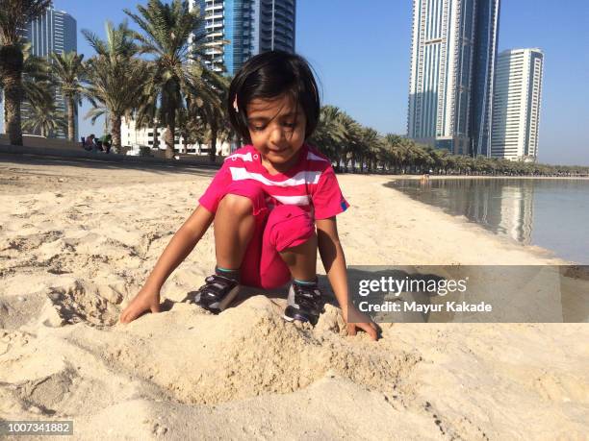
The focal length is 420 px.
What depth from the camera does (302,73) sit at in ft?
5.01

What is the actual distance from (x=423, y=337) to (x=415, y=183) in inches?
1107

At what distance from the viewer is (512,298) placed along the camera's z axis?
2439 millimetres

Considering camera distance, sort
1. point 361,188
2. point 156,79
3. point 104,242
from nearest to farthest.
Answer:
point 104,242 → point 361,188 → point 156,79

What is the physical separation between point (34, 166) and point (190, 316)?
951 centimetres

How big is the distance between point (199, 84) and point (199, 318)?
18.8 metres

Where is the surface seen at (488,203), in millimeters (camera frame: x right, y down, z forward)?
(5371, -480, 11570)

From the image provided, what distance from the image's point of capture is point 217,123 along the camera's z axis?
71.1 feet

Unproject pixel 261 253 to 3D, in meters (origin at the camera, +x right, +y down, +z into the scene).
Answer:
(-0.14, 0.14, 1.74)

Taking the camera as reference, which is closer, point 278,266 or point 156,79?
point 278,266

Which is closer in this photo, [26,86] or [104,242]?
[104,242]

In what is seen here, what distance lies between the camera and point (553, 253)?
4.35 meters

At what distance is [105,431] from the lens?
0.97 metres

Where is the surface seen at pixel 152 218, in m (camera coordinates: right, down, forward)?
(-1.33, -0.02, 3.91)

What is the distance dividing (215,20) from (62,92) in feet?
171

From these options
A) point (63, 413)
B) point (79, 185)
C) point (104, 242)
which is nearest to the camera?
point (63, 413)

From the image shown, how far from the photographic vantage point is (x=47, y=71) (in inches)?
851

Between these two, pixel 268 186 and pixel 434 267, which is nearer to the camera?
pixel 268 186

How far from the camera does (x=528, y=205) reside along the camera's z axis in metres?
11.5

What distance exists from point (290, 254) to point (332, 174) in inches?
15.2

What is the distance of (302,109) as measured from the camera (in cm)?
153

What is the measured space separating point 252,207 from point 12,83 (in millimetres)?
14905

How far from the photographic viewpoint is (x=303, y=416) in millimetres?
1082
